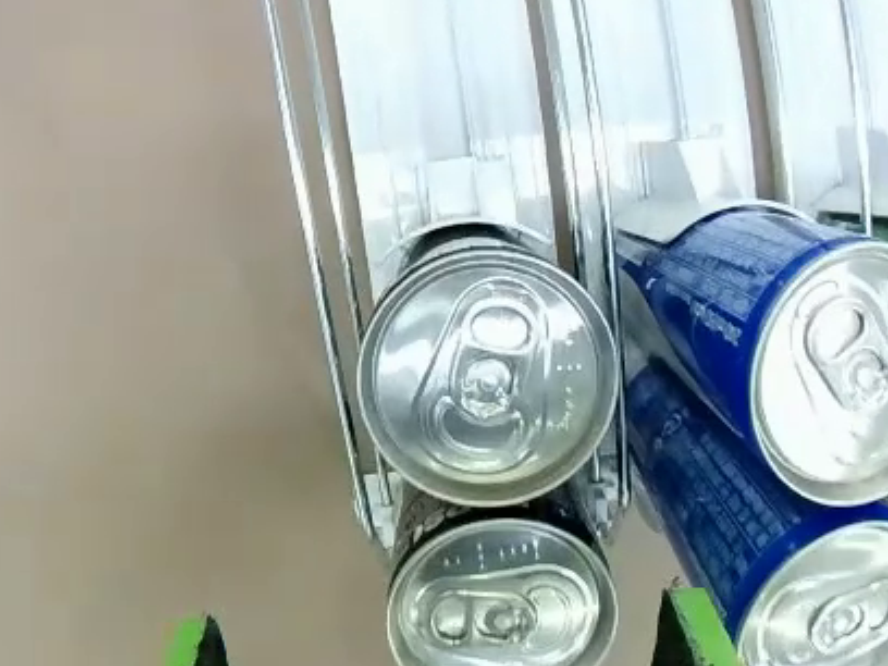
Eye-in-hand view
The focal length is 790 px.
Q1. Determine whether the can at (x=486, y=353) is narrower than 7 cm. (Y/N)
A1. Y.

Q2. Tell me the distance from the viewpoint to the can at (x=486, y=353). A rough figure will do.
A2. The z-distance from the camera to the can at (x=486, y=353) is 0.15 m.

